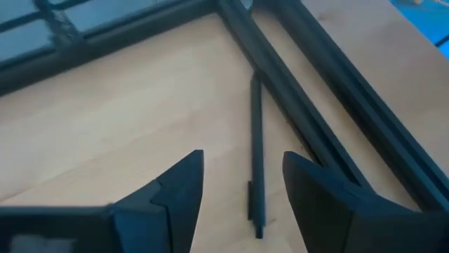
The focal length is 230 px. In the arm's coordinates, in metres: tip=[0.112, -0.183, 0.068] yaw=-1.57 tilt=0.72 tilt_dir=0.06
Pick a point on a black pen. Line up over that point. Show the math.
Black pen: at (256, 161)
Spot straight below the gripper: (241, 186)
Error right in the picture: about 0.013 m
Error up in the picture: about 0.020 m
Picture right, in the arm's axes = (cos(yaw), sin(yaw)) = (cos(-1.57), sin(-1.57)) = (0.001, -1.000)
Picture up, in the arm's axes = (-sin(yaw), cos(yaw)) = (1.000, 0.001)
Move = error right * picture right + error up * picture up = 0.013 * (0.001, -1.000) + 0.020 * (1.000, 0.001) = (0.020, -0.013) m
Goal = tip + move = (0.112, -0.183) + (0.020, -0.013) = (0.132, -0.196) m
Length of the move = sqrt(0.020^2 + (-0.013)^2) = 0.024 m
Already lined up (within 0.02 m)? 0.024 >= 0.02, so no
